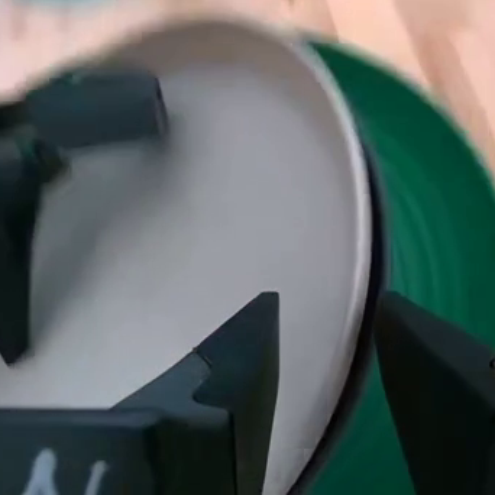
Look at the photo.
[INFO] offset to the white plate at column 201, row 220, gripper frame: left 0.040 m, up 0.005 m, forward 0.061 m
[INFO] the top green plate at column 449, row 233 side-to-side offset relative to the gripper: right 0.056 m
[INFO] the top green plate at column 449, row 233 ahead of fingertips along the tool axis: 0.082 m
